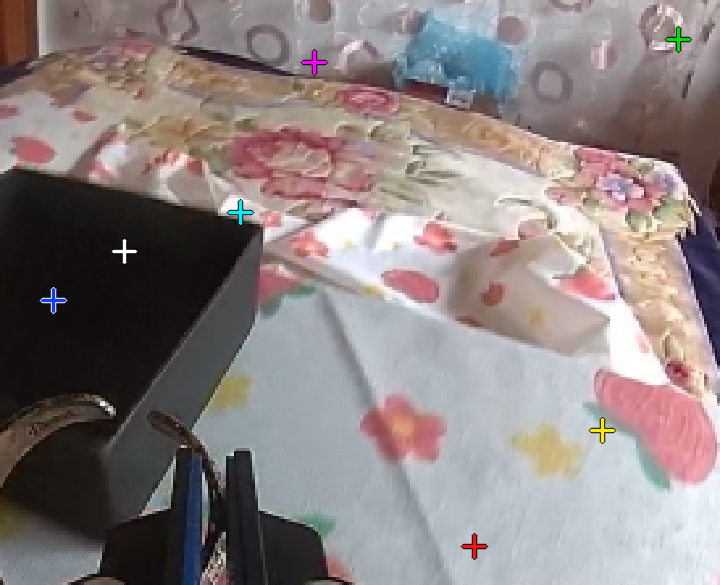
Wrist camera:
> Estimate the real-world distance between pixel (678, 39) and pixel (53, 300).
around 205.3 cm
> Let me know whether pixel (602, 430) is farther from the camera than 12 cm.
yes
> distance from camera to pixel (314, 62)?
around 201.9 cm
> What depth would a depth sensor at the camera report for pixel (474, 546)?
around 21.7 cm
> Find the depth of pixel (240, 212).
around 86.6 cm
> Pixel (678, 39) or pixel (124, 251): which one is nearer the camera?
pixel (124, 251)
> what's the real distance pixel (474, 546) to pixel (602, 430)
around 9.8 cm
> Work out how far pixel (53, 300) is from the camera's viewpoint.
around 26.9 cm
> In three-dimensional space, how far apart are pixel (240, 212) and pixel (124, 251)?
around 61.1 cm
